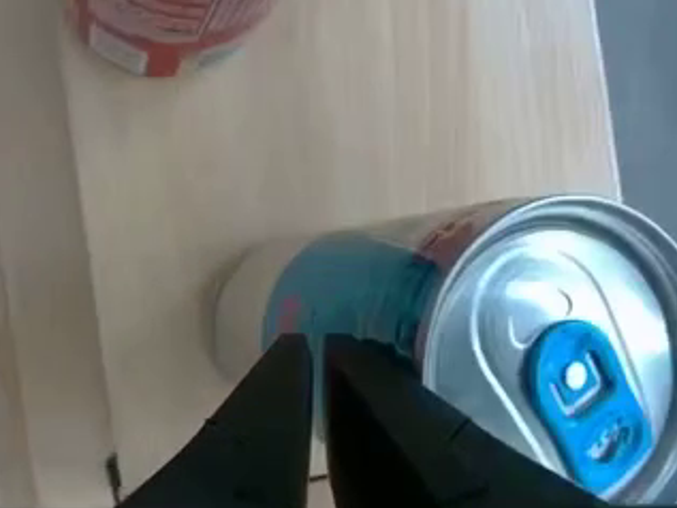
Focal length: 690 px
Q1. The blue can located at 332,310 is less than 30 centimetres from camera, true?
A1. Yep

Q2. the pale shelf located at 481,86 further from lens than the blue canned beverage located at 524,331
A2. Yep

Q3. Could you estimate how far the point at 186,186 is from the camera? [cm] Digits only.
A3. 21.6

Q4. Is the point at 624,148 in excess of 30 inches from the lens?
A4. Yep

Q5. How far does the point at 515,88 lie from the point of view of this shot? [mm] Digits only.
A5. 263

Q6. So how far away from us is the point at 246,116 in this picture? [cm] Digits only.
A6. 22.4

